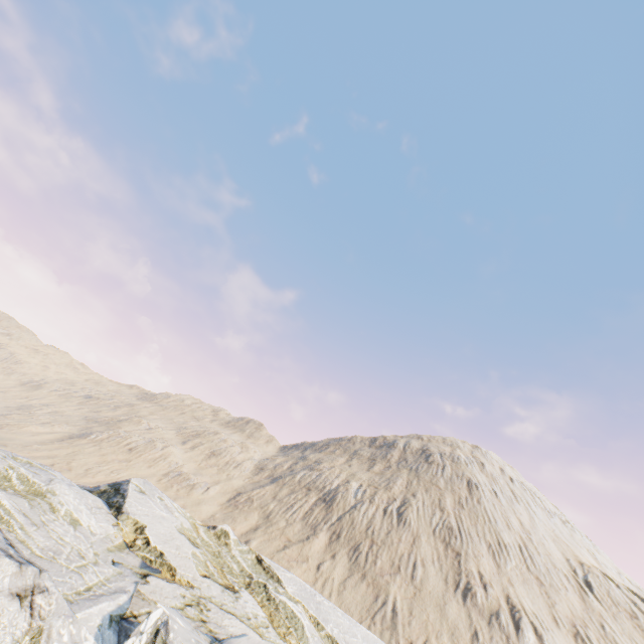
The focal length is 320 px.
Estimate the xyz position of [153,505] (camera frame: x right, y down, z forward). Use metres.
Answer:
(-8.44, 9.20, 16.12)

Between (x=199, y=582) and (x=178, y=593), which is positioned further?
(x=199, y=582)

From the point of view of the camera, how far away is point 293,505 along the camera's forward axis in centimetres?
5997

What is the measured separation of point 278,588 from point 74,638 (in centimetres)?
1209

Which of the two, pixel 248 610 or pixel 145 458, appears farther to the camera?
pixel 145 458

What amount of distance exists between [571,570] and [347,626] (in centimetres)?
6333

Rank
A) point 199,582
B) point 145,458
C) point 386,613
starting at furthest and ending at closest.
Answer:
point 145,458
point 386,613
point 199,582

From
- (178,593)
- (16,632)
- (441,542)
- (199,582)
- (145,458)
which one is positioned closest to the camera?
(16,632)

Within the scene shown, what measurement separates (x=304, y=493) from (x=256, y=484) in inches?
483

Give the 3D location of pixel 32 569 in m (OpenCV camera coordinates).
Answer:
(-5.78, 4.93, 6.43)

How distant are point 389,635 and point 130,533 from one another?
38287 millimetres

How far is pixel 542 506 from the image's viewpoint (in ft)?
245

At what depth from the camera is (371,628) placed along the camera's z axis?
1462 inches

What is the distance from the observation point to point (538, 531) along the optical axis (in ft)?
208

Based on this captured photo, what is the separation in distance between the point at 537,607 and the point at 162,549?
56.6 metres

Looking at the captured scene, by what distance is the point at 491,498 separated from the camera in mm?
67562

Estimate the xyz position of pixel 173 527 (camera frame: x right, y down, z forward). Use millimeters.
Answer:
(-7101, 9846, 15406)

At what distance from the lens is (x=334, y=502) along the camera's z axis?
6059 centimetres

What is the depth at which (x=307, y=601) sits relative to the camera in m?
16.2

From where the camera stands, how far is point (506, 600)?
44.0m

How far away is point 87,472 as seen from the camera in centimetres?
5544

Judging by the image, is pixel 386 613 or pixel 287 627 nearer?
pixel 287 627

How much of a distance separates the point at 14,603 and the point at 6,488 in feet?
29.3
